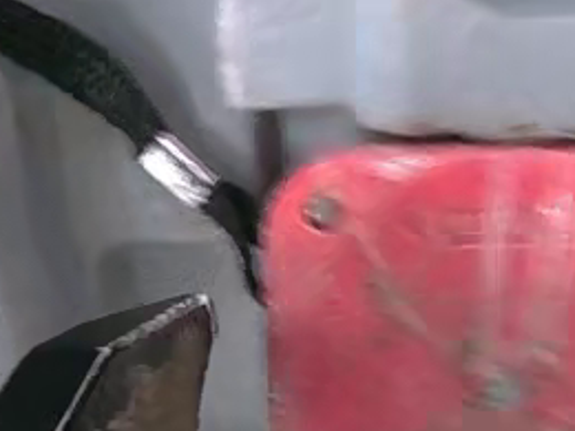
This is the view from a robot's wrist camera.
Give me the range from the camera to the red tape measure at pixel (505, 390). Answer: Approximately 9.1 cm
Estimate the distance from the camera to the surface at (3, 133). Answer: Approximately 11.1 cm
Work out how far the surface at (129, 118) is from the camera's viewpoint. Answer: Approximately 10.9 cm
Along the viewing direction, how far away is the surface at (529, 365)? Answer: Approximately 9.1 cm
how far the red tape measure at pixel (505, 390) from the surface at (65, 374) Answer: Approximately 4.5 cm
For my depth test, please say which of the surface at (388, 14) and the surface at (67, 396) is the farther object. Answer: The surface at (388, 14)
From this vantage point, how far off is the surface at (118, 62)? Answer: Approximately 10.9 cm
